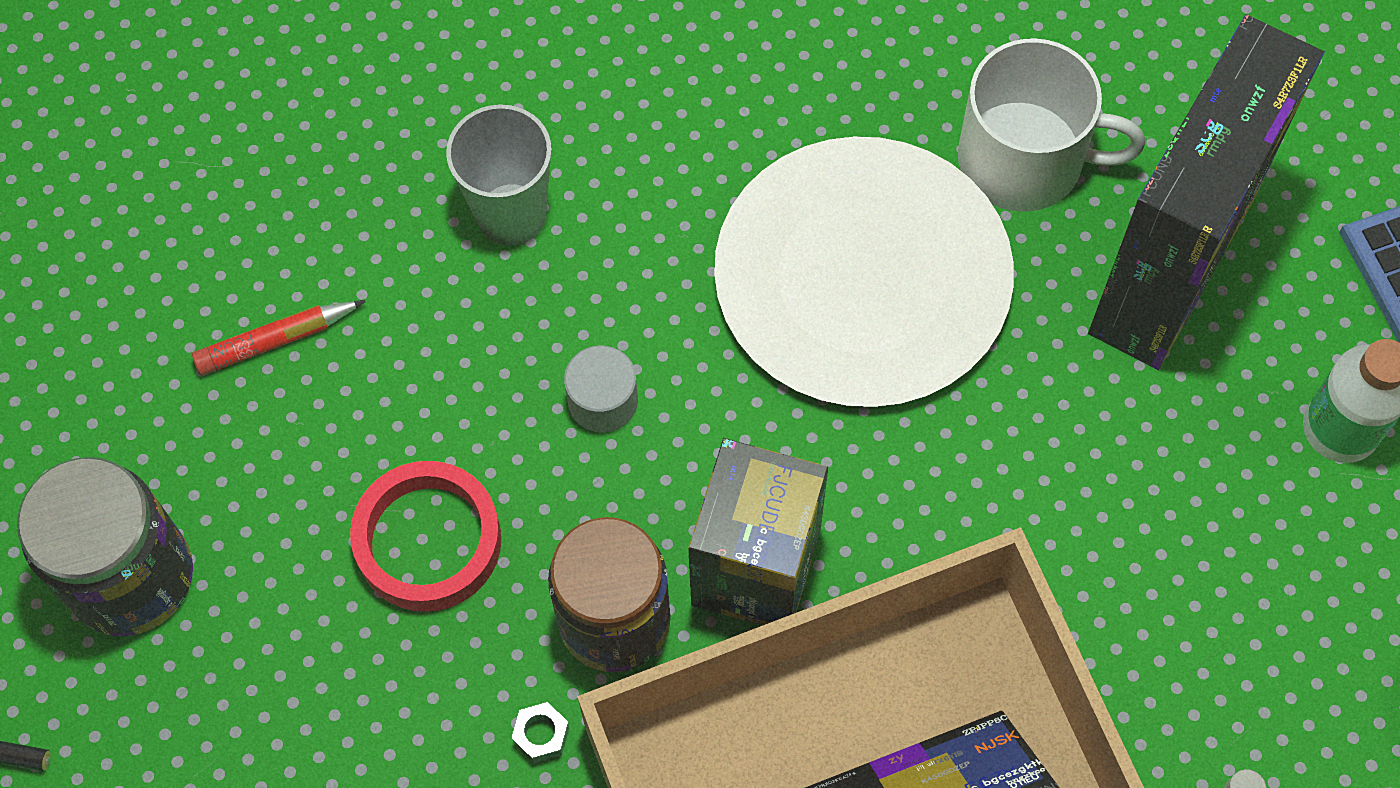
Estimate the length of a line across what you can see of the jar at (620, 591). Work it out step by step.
Real span ~ 7.1 cm
Endpoints: (554, 608), (666, 580)
Span in pixels = sqrt((666 - 554)**2 + (608 - 580)**2) = 115 px
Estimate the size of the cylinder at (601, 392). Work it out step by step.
Real span ~ 5.8 cm
Endpoints: (596, 346), (606, 431)
Span in pixels = sqrt((606 - 596)**2 + (431 - 346)**2) = 86 px
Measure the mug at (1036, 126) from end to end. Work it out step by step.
Real span ~ 11.1 cm
Endpoints: (971, 179), (1096, 78)
Span in pixels = sqrt((1096 - 971)**2 + (179 - 78)**2) = 161 px
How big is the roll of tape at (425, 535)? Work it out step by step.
Real span ~ 10.2 cm
Endpoints: (393, 469), (459, 602)
Span in pixels = sqrt((459 - 393)**2 + (602 - 469)**2) = 148 px
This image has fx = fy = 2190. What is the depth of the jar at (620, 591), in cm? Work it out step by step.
Depth = focal length * real span / span in pixels = 2190 * 7.1 / 115 = 135.2 cm
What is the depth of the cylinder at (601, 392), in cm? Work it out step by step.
Depth = focal length * real span / span in pixels = 2190 * 5.8 / 86 = 147.7 cm
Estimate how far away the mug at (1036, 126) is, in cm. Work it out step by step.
Depth = focal length * real span / span in pixels = 2190 * 11.1 / 161 = 151.0 cm
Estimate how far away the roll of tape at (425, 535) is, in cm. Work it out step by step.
Depth = focal length * real span / span in pixels = 2190 * 10.2 / 148 = 150.9 cm
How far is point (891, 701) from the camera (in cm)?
142.0
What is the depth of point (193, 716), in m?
1.424
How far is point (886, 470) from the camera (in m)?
1.484
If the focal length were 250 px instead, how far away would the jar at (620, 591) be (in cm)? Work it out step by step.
Depth = focal length * real span / span in pixels = 250 * 7.1 / 115 = 15.4 cm
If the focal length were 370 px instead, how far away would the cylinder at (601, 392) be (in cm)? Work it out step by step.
Depth = focal length * real span / span in pixels = 370 * 5.8 / 86 = 25.0 cm
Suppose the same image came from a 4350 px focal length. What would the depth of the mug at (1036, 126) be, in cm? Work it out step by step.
Depth = focal length * real span / span in pixels = 4350 * 11.1 / 161 = 299.9 cm
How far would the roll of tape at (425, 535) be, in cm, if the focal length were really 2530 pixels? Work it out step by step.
Depth = focal length * real span / span in pixels = 2530 * 10.2 / 148 = 174.4 cm
